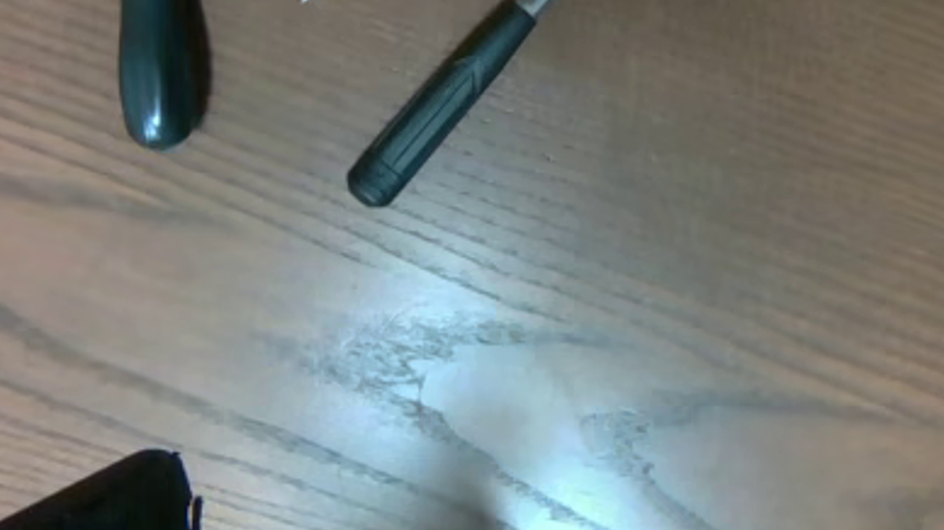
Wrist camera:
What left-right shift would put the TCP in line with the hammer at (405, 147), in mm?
56 millimeters to the left.
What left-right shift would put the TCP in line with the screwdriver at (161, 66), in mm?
128 millimeters to the left.
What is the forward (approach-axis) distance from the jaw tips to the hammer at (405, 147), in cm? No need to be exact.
17 centimeters.
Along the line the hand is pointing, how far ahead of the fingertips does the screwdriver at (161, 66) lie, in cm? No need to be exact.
17 centimeters.
